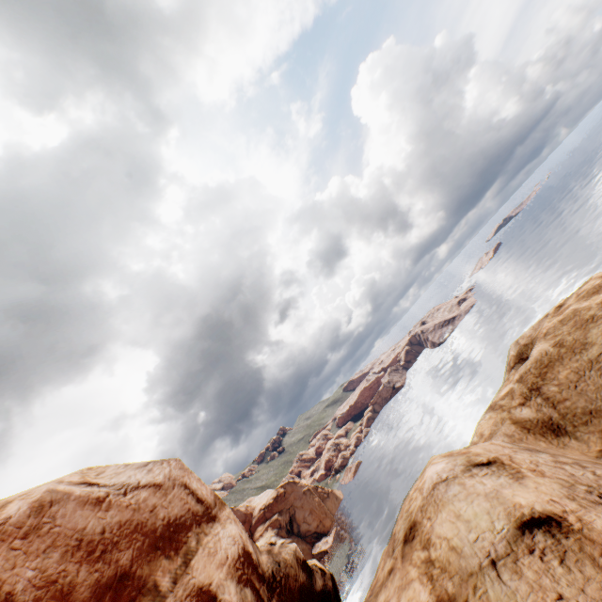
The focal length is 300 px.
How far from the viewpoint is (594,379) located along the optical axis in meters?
3.86

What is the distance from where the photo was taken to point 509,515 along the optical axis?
95.5 inches

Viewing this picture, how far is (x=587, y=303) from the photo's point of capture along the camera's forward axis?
453 cm

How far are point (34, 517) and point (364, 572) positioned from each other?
8085 cm

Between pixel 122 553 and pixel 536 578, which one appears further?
pixel 122 553

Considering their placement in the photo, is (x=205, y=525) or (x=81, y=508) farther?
(x=205, y=525)

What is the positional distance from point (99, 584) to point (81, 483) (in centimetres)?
117

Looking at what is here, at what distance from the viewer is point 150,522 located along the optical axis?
3.11 metres

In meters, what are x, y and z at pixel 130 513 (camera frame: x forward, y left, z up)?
(3.09, 1.75, -2.18)

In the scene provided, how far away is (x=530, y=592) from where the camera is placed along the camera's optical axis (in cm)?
189

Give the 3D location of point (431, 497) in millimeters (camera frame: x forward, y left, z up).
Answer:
(3150, -1364, -2053)

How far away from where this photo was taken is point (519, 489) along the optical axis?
2.60 m

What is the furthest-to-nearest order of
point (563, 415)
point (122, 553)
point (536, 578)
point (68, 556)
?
point (563, 415) → point (122, 553) → point (68, 556) → point (536, 578)

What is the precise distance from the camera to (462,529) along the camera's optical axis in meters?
2.60

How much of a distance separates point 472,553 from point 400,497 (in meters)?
85.1

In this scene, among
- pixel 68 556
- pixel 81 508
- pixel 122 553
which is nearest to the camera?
pixel 68 556

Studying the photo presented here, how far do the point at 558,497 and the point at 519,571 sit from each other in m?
0.75

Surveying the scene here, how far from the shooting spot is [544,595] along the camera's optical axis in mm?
1822

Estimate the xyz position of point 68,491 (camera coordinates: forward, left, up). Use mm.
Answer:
(3066, 2372, -1940)

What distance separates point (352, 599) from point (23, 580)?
79854 mm

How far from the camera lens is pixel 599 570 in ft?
5.94

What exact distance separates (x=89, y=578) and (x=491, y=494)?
3.50m

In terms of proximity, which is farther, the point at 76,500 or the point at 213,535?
the point at 213,535
